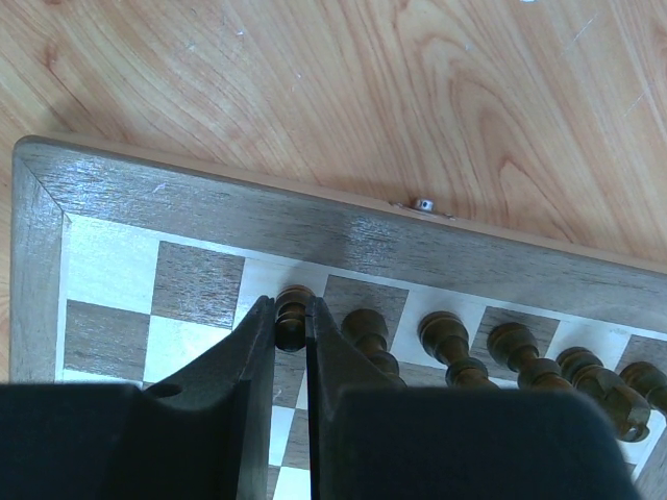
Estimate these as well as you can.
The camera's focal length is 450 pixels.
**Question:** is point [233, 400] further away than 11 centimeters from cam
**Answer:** no

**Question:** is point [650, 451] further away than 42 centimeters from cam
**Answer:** no

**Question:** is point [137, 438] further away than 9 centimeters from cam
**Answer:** no

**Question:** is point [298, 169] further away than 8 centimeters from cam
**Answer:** yes

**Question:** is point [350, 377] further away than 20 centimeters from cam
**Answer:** no

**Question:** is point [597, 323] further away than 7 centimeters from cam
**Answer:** yes

